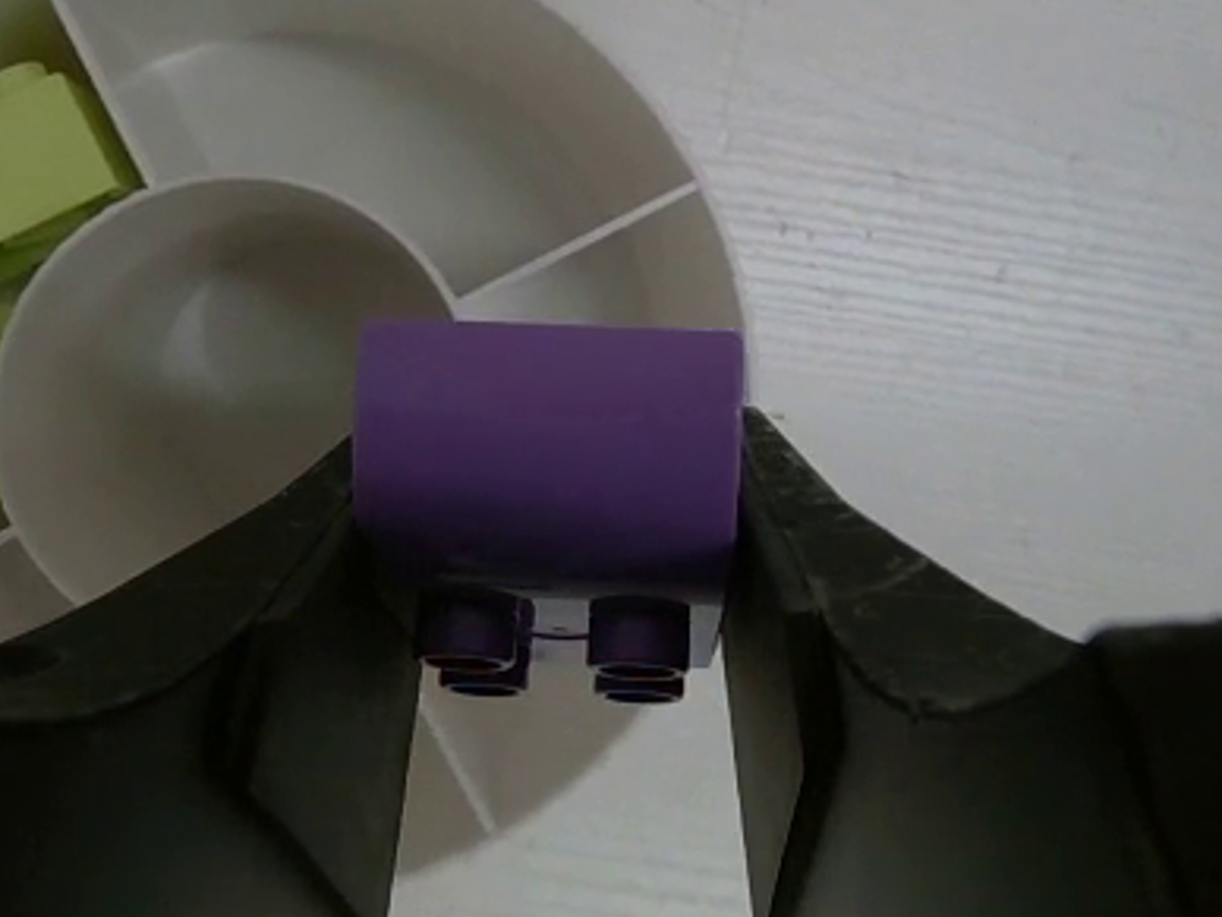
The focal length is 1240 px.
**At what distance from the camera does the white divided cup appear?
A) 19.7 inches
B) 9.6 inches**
B) 9.6 inches

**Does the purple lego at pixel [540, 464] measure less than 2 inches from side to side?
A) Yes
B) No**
A) Yes

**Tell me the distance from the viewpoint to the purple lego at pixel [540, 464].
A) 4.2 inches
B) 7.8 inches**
A) 4.2 inches

